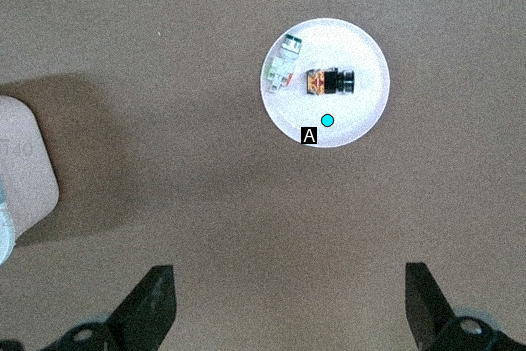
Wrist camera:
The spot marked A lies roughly forty-three centimetres from the fingertips.
